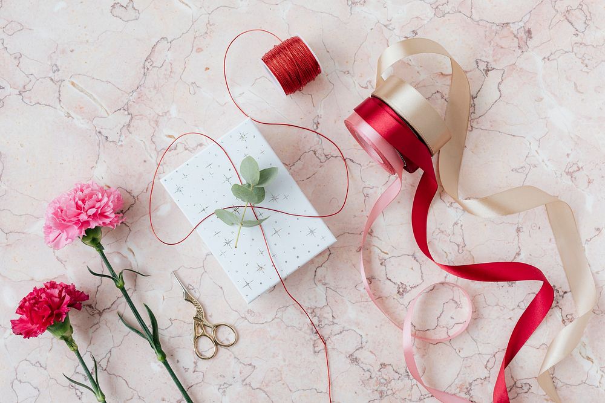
**Question:** Would you mind estimating how wide the white gift box is, in cm? Tell me briefly.
**Answer:** Something like 10.0 centimetres.

**Question:** Let me check the distance from the spool of red twine located at (292, 64) to the pink carnation flower located at (81, 212). [cm] Tell me briefly.
**Answer:** 23.3 centimetres or so.

**Question:** Would the spool of red twine go between two walls 7 centimetres apart? True or false?
**Answer:** true

**Question:** Give me a length estimate for the gold scissors. [cm] Tell me briefly.
**Answer:** About 8.7 centimetres.

**Question:** Measure longest side of the pink carnation flower located at (81, 212). [cm] Tell me briefly.
**Answer:** 7.6 centimetres, roughly.

